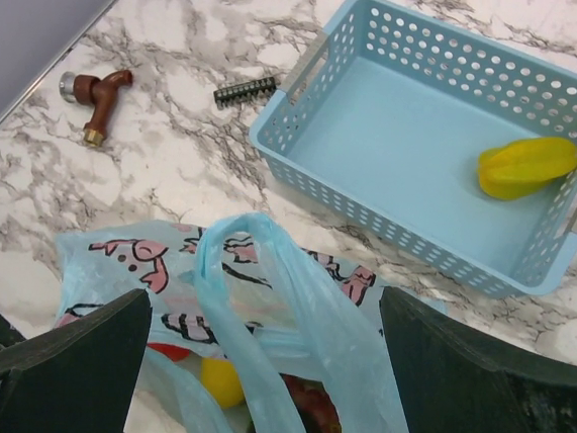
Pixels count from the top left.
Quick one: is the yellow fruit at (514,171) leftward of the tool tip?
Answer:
nope
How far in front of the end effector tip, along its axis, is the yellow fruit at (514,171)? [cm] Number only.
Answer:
21.3
